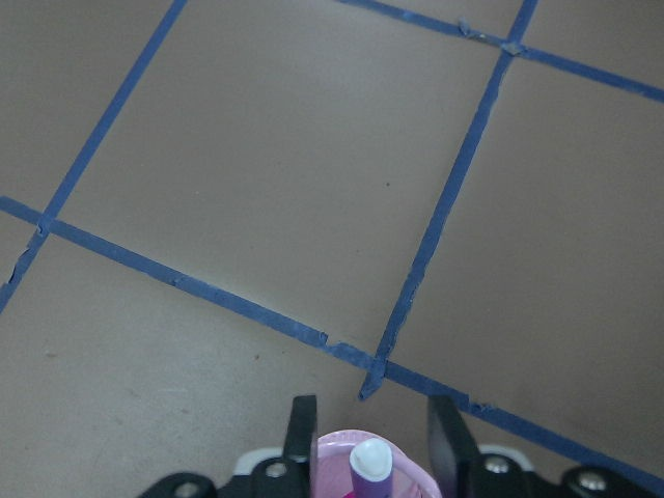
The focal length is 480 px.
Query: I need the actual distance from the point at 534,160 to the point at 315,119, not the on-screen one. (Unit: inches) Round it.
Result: 6
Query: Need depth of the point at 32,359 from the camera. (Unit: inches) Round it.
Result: 12
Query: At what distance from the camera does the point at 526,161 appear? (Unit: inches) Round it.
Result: 12
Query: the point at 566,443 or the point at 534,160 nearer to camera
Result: point at 566,443
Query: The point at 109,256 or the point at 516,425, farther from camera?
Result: point at 109,256
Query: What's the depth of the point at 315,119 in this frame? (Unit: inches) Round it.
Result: 13
